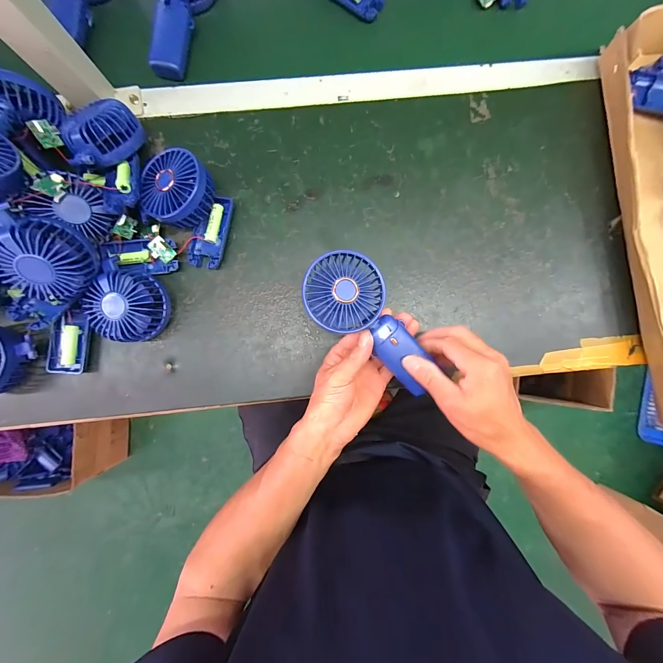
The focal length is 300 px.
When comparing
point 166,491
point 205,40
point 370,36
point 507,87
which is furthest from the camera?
point 166,491

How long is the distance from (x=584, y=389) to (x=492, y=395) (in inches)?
36.95

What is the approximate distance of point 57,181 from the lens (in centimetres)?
32.3

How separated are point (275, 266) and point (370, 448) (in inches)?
12.12

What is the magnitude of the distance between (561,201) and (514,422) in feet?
1.052

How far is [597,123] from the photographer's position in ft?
1.368

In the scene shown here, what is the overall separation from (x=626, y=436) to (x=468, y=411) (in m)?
1.387

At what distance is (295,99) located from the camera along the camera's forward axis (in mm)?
414

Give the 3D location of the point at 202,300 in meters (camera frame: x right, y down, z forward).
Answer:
(-0.169, -0.041, 0.392)

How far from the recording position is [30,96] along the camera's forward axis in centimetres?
34.8

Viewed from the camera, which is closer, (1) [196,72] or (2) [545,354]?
(2) [545,354]

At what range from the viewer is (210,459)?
1087 mm

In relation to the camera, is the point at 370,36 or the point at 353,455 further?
the point at 370,36

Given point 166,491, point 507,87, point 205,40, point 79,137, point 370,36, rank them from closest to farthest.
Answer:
point 79,137 < point 507,87 < point 205,40 < point 370,36 < point 166,491

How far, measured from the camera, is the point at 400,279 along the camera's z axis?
15.77 inches

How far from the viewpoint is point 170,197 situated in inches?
13.99

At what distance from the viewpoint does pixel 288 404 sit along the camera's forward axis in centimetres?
49.4

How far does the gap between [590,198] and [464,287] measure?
21.5cm

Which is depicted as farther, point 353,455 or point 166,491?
point 166,491

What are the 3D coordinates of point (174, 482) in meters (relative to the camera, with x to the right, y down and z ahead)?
(-0.560, 0.540, 1.065)

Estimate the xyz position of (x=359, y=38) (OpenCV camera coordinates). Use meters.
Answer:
(0.055, -0.577, 0.587)

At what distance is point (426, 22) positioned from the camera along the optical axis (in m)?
0.598

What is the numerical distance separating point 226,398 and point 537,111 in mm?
582
